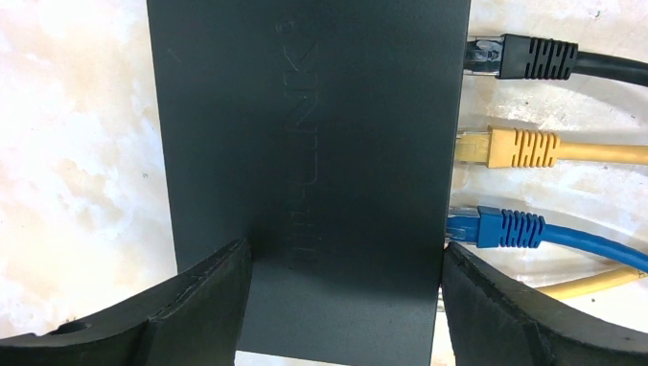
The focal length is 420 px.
pixel <550, 157> depth beyond pixel <480, 307> = 3.1 centimetres.
pixel <10, 136> depth beyond pixel <344, 214> = 5.1 centimetres.
pixel <403, 207> depth beyond pixel <521, 317> = 5.6 centimetres.
distance camera to pixel <15, 245> = 20.8 centimetres.
direct distance pixel <550, 157>–pixel <15, 245> = 24.2 centimetres.
